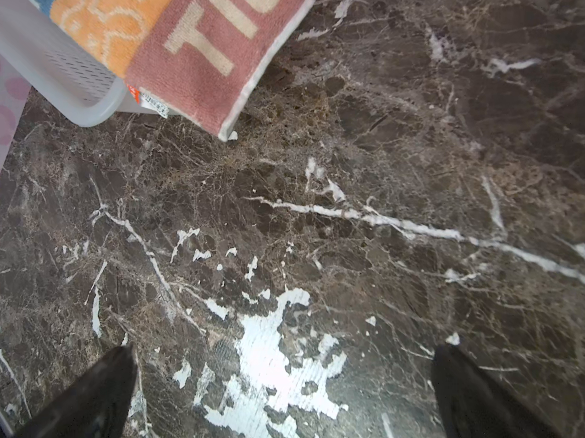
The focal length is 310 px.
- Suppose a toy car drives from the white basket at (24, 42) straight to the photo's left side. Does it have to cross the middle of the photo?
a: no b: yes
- a
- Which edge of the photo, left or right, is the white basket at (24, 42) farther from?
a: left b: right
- b
